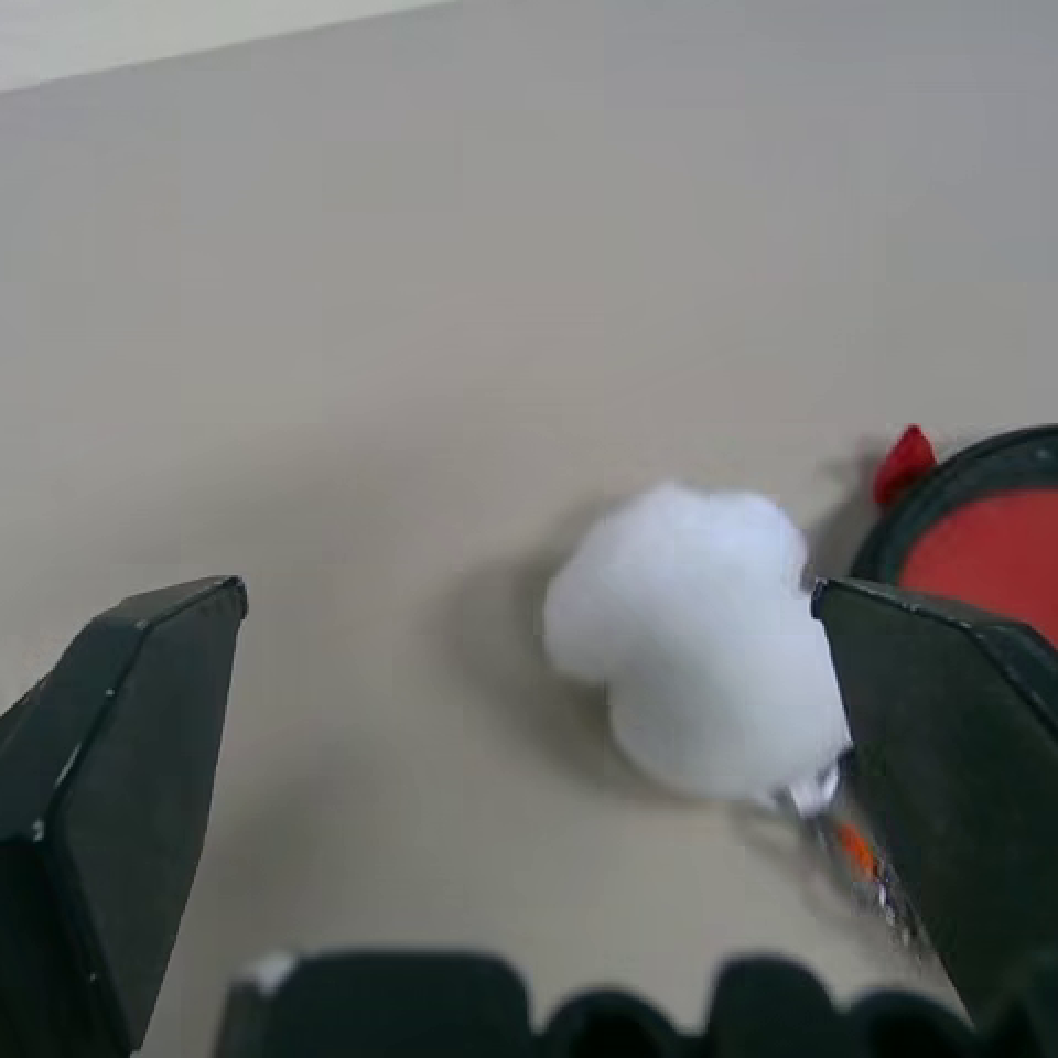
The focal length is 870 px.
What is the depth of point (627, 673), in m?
0.179
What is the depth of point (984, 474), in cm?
23.2
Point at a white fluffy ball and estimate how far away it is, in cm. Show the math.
Location: (695, 629)
Edges: (651, 490), (722, 800)
Apparent size = √((722 − 651)² + (800 − 490)²) = 318 px
Real size ≈ 6.7 cm
Depth = focal length × real size ÷ apparent size = 870 × 6.7 ÷ 318 = 18.3 cm
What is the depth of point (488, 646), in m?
0.192
